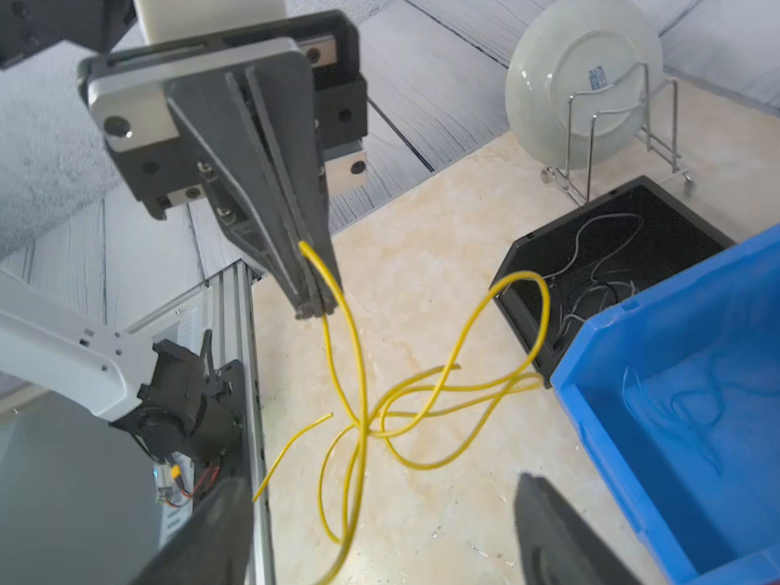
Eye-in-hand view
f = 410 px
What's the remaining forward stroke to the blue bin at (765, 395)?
I'd say 7.0 in.
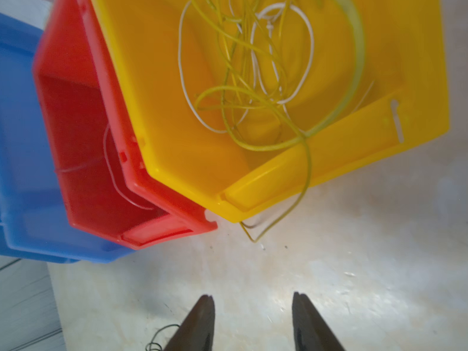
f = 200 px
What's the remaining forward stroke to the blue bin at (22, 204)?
I'd say 2.7 in.
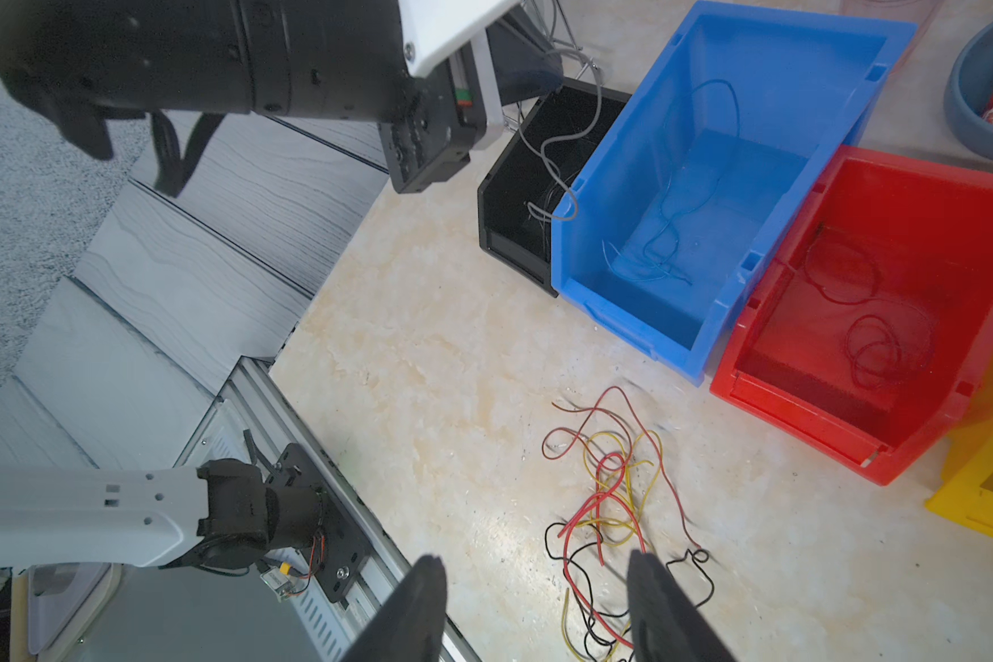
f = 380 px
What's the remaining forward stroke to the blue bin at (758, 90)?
I'd say 12.5 in.
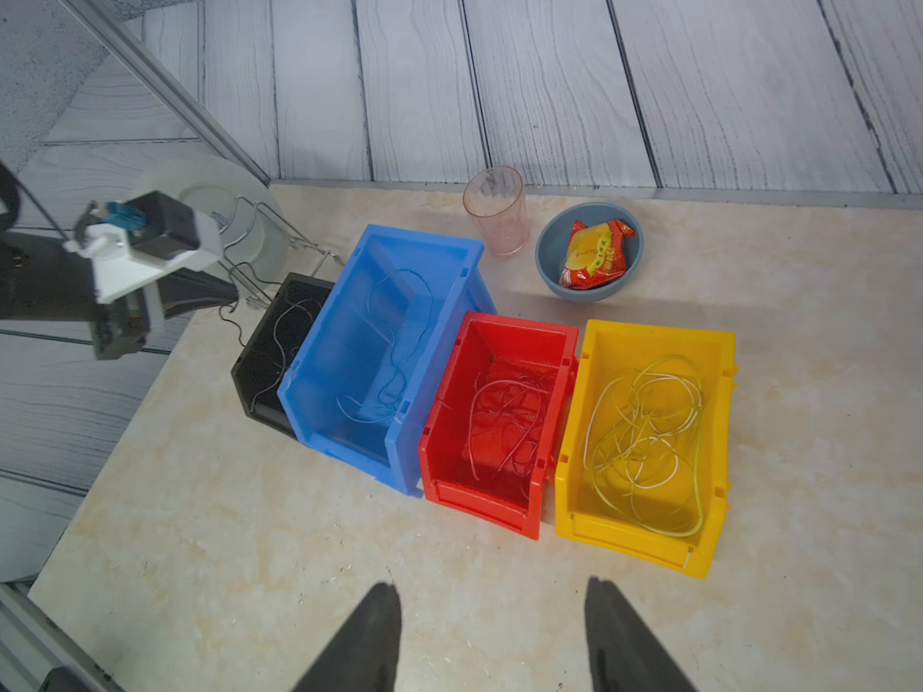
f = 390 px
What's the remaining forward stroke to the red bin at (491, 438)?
I'd say 11.1 in.
